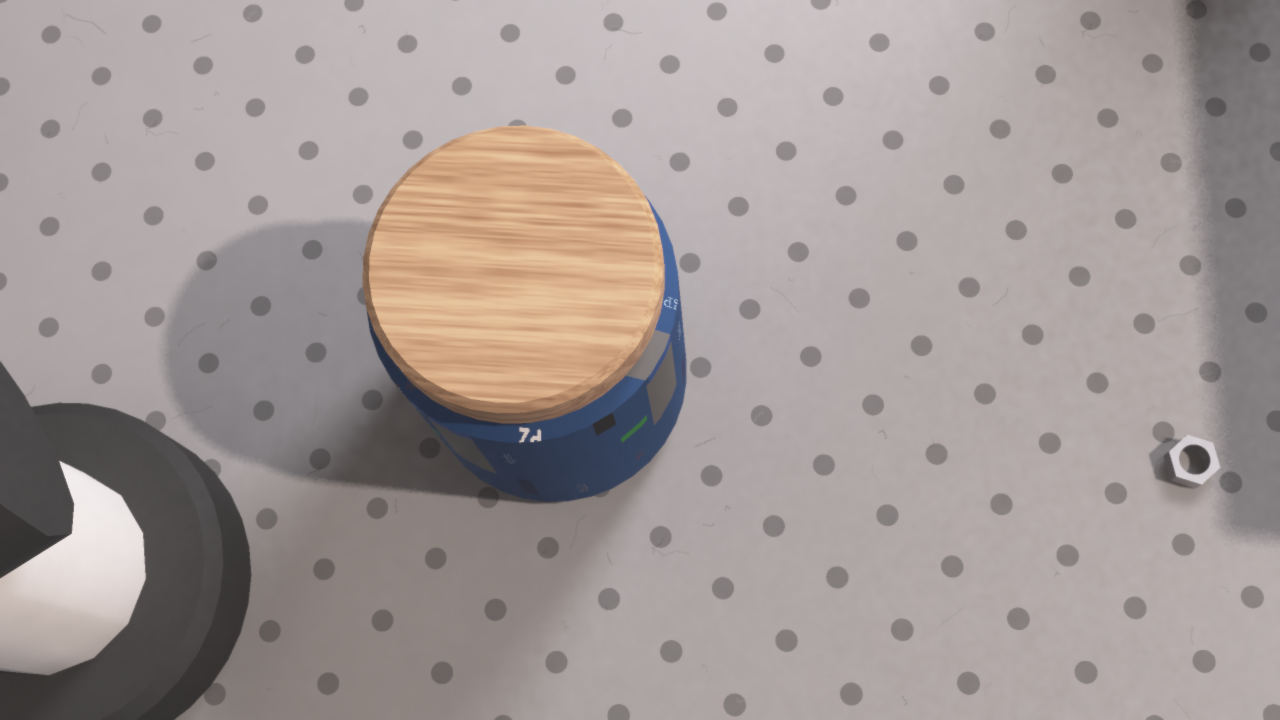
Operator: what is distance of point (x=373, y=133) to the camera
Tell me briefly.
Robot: Looks like 0.50 m.
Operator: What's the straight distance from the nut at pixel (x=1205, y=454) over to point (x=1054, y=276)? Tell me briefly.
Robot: Approximately 0.07 m.
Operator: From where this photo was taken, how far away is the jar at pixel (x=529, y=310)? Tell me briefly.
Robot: The jar at pixel (x=529, y=310) sits about 0.37 m away.
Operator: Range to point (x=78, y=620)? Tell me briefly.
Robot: Looks like 0.41 m.
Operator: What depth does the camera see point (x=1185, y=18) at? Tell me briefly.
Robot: Point (x=1185, y=18) sits about 0.50 m away.
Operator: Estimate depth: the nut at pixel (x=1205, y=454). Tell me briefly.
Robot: I'd say 0.46 m.
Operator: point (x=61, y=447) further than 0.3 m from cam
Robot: yes
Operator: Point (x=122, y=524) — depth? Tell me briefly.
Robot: Point (x=122, y=524) sits about 0.42 m away.
